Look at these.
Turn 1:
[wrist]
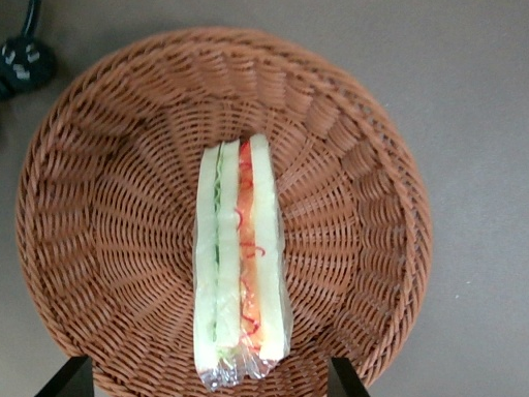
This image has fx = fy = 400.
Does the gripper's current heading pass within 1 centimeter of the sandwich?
No
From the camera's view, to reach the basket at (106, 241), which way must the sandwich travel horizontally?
Left
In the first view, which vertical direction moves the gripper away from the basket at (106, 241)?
Down
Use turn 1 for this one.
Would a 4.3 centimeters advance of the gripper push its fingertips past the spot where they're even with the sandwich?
No
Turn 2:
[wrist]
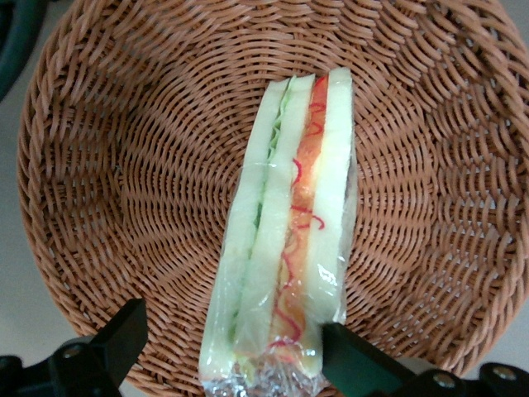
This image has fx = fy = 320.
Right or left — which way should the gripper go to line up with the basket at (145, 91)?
Left
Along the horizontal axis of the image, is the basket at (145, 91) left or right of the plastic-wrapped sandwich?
Left
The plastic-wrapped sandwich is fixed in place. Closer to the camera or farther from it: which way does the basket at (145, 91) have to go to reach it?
Closer
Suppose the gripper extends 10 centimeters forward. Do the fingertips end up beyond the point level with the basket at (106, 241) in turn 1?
No
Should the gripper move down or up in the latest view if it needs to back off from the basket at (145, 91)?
Down
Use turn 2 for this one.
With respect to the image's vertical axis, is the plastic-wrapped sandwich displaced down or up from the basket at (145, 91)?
Down
